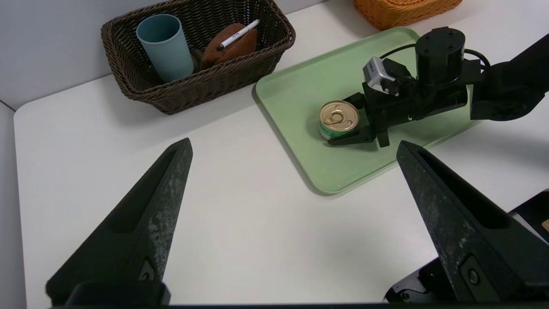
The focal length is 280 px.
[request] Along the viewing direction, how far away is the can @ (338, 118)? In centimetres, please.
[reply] roughly 46 cm
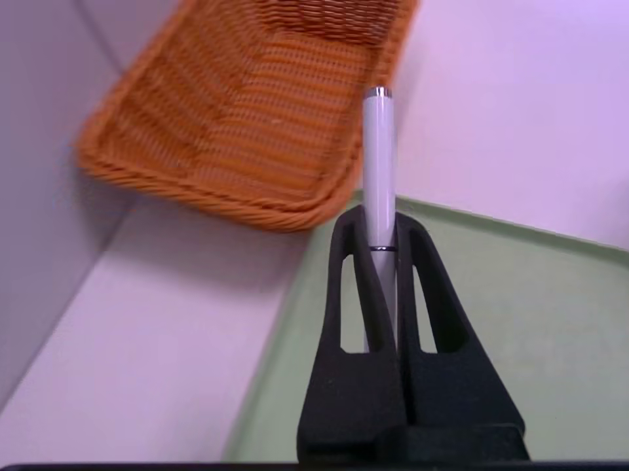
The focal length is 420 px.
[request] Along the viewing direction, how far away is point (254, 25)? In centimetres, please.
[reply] roughly 44 cm
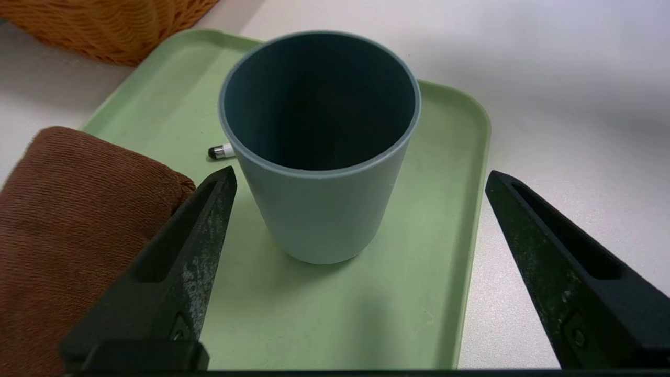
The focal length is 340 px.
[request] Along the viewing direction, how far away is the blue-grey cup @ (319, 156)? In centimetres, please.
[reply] roughly 19 cm
